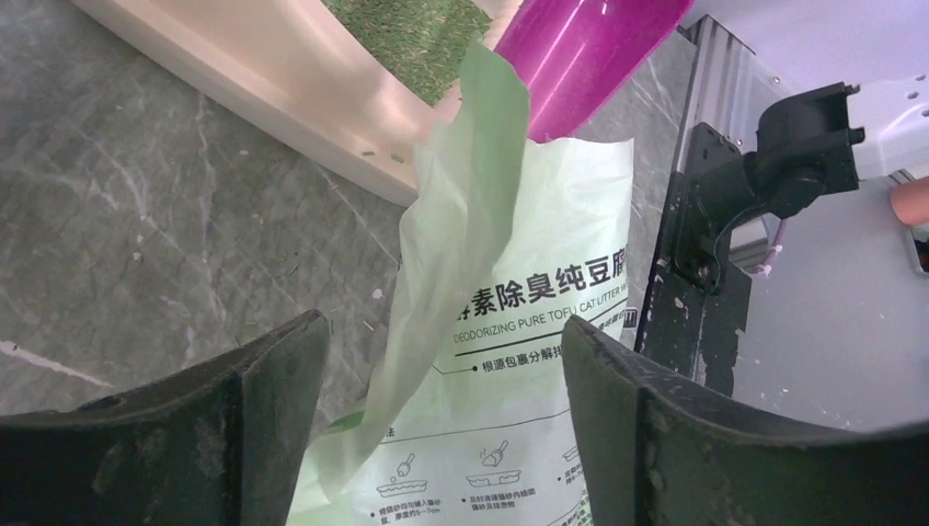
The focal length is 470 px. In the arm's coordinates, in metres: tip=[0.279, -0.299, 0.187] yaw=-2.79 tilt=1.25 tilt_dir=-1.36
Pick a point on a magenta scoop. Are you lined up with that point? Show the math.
Magenta scoop: at (575, 44)
Where the gripper would land if lowered straight down: (341, 375)
Offset right in the picture ≈ 0.053 m
Offset up in the picture ≈ 0.124 m
Picture right, in the arm's axes = (cos(yaw), sin(yaw)) = (cos(-2.79), sin(-2.79)) = (-0.939, -0.344)
Picture up, in the arm's axes = (-sin(yaw), cos(yaw)) = (0.344, -0.939)
Move = offset right × picture right + offset up × picture up = 0.053 × (-0.939, -0.344) + 0.124 × (0.344, -0.939) = (-0.007, -0.135) m
Goal = tip + move = (0.279, -0.299) + (-0.007, -0.135) = (0.272, -0.434) m
Length of the move = √((-0.007)² + (-0.135)²) = 0.135 m
Lined up (within 0.02 m)? 0.135 ≥ 0.02, so no
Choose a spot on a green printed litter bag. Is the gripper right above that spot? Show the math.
Green printed litter bag: at (452, 455)
Where the gripper would land if lowered straight down: (341, 375)
Offset right in the picture ≈ 0.035 m
Offset up in the picture ≈ -0.044 m
Picture right, in the arm's axes = (cos(yaw), sin(yaw)) = (cos(-2.79), sin(-2.79)) = (-0.939, -0.344)
Picture up, in the arm's axes = (-sin(yaw), cos(yaw)) = (0.344, -0.939)
Move = offset right × picture right + offset up × picture up = 0.035 × (-0.939, -0.344) + (-0.044) × (0.344, -0.939) = (-0.048, 0.029) m
Goal = tip + move = (0.279, -0.299) + (-0.048, 0.029) = (0.231, -0.270) m
Length of the move = √((-0.048)² + 0.029²) = 0.056 m
Lined up (within 0.02 m)? 0.056 ≥ 0.02, so no
